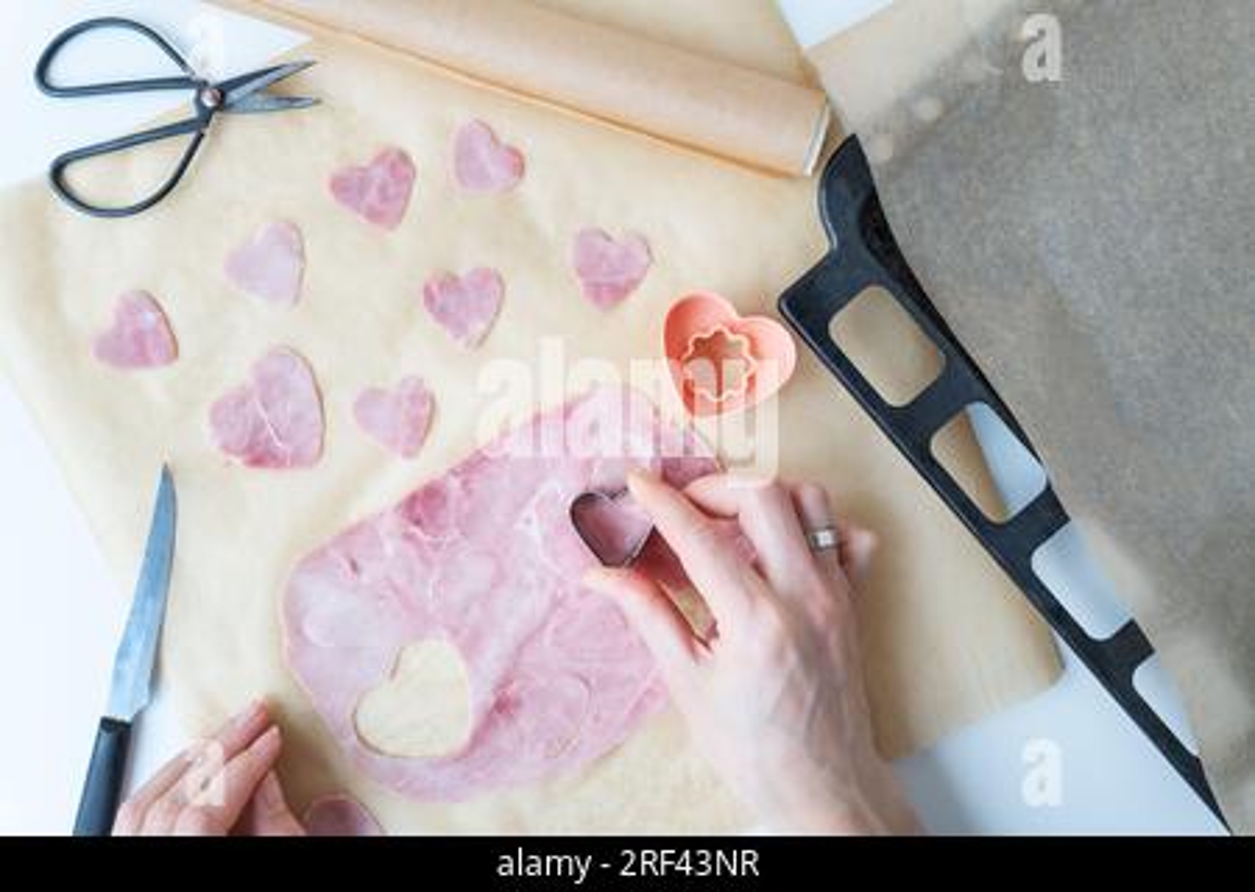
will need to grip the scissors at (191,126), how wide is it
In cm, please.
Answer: The scissors at (191,126) has a width of 8 cm.
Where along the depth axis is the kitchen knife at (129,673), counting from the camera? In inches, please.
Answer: The kitchen knife at (129,673) appears at a camera distance of 35 in.
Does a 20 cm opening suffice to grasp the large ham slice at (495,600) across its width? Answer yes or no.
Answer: yes
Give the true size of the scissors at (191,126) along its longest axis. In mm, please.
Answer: The length of the scissors at (191,126) is about 131 mm.
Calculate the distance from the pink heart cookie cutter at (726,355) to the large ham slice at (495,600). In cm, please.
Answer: The straight-line distance between the pink heart cookie cutter at (726,355) and the large ham slice at (495,600) is 16 cm.
